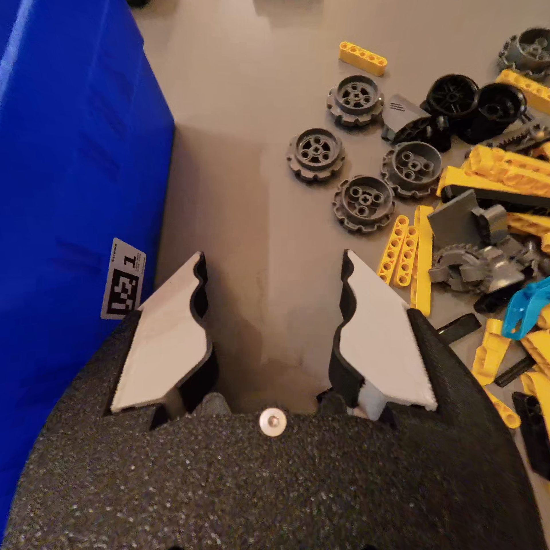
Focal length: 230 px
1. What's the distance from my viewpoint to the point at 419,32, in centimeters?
About 18.8 centimeters
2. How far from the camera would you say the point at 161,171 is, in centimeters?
About 16.0 centimeters
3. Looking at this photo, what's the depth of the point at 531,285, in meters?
About 0.123 meters
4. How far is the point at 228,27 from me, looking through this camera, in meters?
About 0.201 meters
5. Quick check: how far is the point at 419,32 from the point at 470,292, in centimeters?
About 21.5 centimeters
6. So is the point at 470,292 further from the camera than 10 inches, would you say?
No
